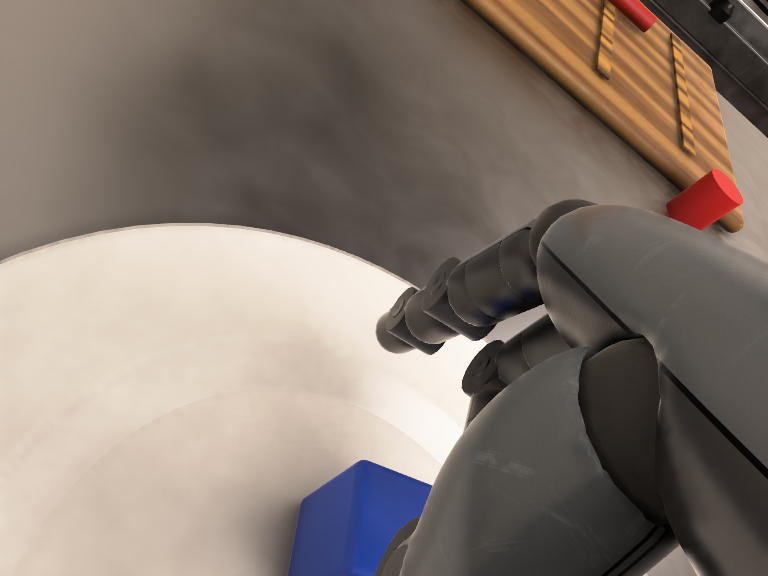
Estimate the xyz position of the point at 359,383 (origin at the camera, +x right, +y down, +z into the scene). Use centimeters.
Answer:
(-0.9, 3.7, 24.9)

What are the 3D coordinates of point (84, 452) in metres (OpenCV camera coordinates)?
(-0.085, 0.046, 0.182)

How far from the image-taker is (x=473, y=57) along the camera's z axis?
49.3cm

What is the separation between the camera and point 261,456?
0.706ft

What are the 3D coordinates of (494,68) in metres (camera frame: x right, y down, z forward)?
(0.086, -0.172, 0.504)

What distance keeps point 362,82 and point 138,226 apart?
20.7cm

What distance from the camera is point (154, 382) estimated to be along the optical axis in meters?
0.20

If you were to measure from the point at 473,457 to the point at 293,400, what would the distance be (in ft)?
0.49

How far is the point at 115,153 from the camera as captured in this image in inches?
10.04

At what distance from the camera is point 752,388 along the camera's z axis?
6.6 cm

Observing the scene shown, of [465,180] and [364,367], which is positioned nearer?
[364,367]

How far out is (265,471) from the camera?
0.21 metres

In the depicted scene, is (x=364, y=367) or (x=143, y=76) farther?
(x=143, y=76)

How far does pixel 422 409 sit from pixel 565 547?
17.5cm

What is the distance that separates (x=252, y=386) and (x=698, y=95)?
70.2cm

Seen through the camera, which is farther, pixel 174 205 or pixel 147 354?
pixel 174 205

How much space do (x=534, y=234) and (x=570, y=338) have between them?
0.03 meters

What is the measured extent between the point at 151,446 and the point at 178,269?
6.0 centimetres

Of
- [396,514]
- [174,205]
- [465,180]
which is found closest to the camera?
[396,514]

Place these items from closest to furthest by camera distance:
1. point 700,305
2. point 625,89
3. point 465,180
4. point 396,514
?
point 700,305 < point 396,514 < point 465,180 < point 625,89

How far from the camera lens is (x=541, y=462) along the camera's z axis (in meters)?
0.08

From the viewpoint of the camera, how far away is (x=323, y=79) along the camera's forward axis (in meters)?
0.36

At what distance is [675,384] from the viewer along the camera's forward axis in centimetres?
7.5
